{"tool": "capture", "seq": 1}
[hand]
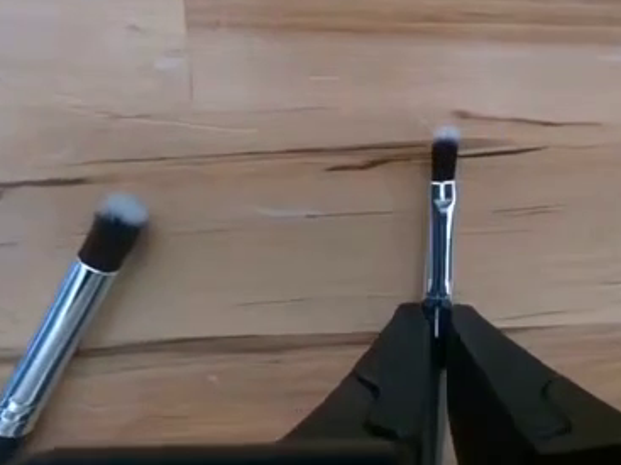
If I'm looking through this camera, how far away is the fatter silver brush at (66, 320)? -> The distance between the lens and the fatter silver brush at (66, 320) is 10.4 centimetres.
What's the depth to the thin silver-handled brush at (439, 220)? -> From where the picture was taken, the thin silver-handled brush at (439, 220) is about 9.9 centimetres away.
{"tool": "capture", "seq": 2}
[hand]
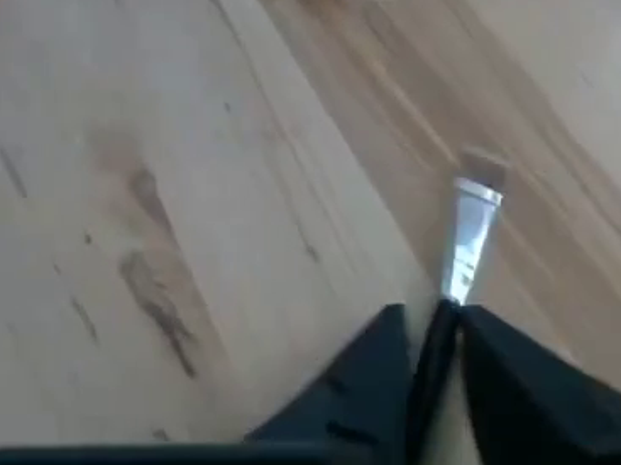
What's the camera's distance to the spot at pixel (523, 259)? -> In camera coordinates, the spot at pixel (523, 259) has a depth of 10.5 centimetres.
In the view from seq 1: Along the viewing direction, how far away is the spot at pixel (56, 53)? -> From where the picture was taken, the spot at pixel (56, 53) is about 9.2 centimetres away.
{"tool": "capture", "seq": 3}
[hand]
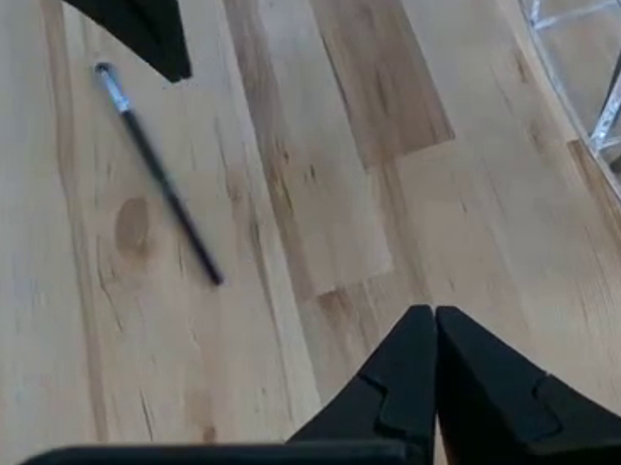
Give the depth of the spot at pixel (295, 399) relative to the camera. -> The spot at pixel (295, 399) lies at roughly 22.1 centimetres from the camera.
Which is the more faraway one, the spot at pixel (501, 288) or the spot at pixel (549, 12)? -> Comparing how far the spot at pixel (501, 288) and the spot at pixel (549, 12) are from the camera, the farther is the spot at pixel (549, 12).
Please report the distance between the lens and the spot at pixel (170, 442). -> The distance between the camera and the spot at pixel (170, 442) comes out to 22.8 centimetres.
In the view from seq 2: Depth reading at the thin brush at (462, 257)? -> From where the picture was taken, the thin brush at (462, 257) is about 10.5 centimetres away.
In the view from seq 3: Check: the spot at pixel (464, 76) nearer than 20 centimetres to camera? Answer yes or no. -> no
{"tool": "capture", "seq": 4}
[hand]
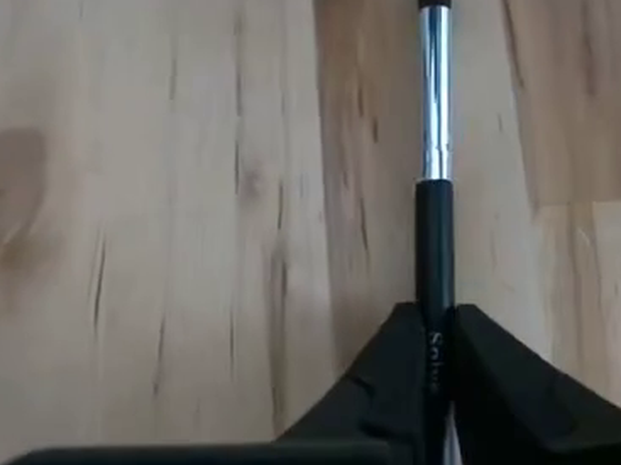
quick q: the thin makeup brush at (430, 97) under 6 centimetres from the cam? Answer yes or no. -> no
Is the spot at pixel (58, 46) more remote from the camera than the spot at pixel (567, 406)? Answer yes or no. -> yes
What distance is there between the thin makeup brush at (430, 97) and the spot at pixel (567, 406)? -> The spot at pixel (567, 406) lies at a distance from the thin makeup brush at (430, 97) of about 5.1 centimetres.
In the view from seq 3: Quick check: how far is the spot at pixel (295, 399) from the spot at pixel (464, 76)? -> Straight-line distance, the spot at pixel (295, 399) to the spot at pixel (464, 76): 16.2 centimetres.
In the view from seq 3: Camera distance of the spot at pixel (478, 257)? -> The distance from the camera to the spot at pixel (478, 257) is 22.0 centimetres.
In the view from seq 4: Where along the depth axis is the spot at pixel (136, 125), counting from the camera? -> The image puts the spot at pixel (136, 125) at a depth of 9.4 centimetres.
